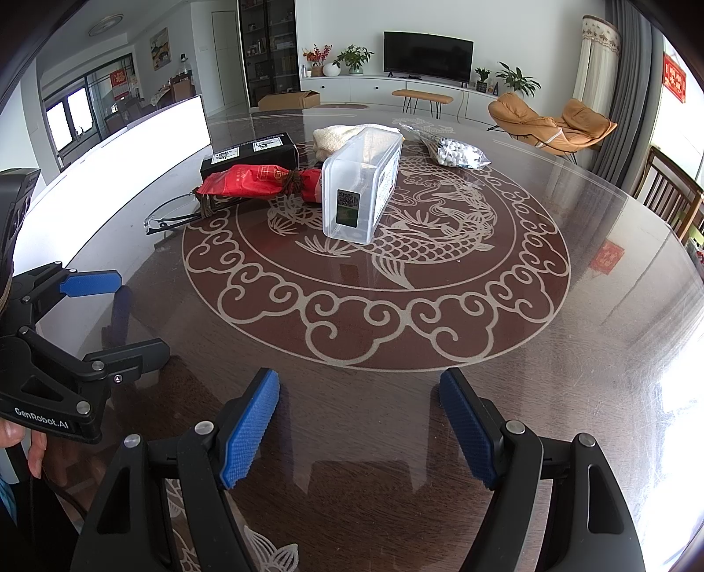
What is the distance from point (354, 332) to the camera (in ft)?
0.466

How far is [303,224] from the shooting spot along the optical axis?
0.201 meters

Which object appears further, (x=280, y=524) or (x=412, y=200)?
(x=412, y=200)

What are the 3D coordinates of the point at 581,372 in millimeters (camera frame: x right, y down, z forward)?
(137, 42, 120)

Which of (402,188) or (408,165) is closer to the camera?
(402,188)

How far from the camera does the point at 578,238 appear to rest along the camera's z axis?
0.662 ft

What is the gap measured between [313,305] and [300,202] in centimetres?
11.5

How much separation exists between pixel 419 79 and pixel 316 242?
2928 mm

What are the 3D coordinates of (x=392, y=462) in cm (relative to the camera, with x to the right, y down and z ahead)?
(1.5, 6.8, 10.2)

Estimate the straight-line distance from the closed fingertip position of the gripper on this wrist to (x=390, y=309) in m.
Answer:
0.043

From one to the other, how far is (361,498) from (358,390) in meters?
0.051

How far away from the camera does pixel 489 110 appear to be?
132.4 centimetres

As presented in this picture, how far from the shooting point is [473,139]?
0.355m

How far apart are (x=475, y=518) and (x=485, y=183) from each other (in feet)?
0.974

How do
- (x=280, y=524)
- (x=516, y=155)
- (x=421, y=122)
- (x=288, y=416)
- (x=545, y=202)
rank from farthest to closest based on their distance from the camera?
(x=421, y=122) > (x=516, y=155) > (x=545, y=202) > (x=288, y=416) > (x=280, y=524)

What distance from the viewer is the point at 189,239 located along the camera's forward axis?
198 mm

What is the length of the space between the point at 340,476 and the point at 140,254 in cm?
24.7

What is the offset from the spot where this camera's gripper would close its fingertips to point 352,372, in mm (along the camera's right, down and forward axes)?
(-3, -3, -1)

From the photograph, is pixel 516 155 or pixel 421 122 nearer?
pixel 516 155

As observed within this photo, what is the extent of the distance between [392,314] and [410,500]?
96mm

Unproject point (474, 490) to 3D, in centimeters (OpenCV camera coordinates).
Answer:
(5.2, 8.2, 9.0)

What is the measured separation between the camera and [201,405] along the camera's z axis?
0.115 m

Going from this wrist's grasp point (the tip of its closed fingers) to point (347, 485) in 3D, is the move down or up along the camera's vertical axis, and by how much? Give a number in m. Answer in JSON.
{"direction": "down", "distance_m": 0.040}

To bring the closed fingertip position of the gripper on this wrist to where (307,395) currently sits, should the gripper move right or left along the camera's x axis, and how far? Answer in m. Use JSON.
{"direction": "left", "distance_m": 0.024}

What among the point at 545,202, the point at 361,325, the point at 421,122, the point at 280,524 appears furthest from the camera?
the point at 421,122

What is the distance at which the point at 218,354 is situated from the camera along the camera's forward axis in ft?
0.438

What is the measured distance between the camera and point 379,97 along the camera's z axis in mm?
2149
